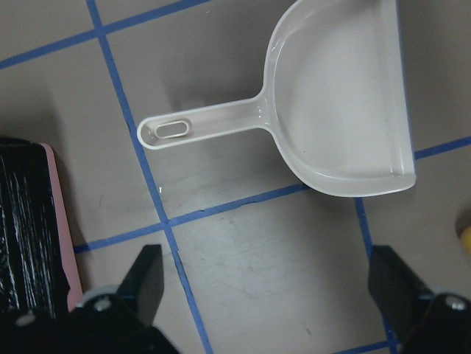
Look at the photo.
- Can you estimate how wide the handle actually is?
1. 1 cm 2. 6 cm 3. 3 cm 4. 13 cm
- 3. 3 cm
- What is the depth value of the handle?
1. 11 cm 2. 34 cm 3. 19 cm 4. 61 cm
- 2. 34 cm
